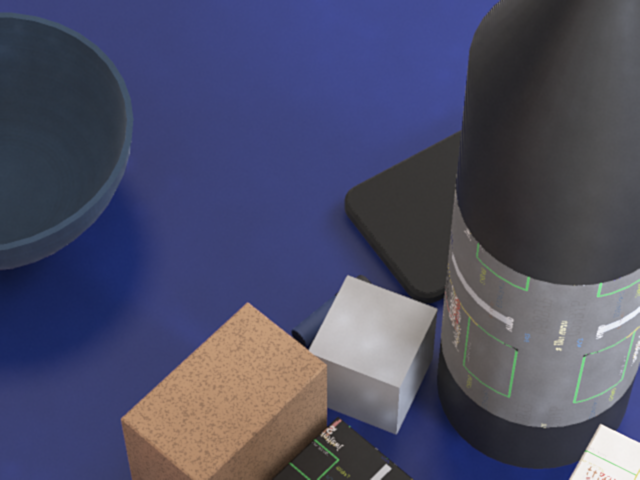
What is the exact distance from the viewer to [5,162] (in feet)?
3.133

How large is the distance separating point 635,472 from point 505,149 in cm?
12.2

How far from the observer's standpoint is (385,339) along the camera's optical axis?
854mm

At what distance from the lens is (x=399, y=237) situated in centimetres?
92.6

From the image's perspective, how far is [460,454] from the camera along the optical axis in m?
0.872

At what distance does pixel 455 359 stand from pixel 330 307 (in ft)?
0.289

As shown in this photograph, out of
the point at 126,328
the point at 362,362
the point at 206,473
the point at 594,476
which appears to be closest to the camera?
the point at 594,476

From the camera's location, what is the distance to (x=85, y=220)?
88.2 centimetres

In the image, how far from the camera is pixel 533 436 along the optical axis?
2.764 ft

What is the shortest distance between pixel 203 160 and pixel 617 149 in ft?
1.087

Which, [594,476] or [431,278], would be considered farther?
[431,278]

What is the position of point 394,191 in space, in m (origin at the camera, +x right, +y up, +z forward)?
(0.036, 0.023, 0.940)

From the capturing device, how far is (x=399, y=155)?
37.87 inches

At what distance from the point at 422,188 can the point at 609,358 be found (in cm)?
17.7

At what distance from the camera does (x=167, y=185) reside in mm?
952

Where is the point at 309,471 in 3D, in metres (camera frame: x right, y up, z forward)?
(-0.004, -0.099, 0.835)

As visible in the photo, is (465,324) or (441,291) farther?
(441,291)
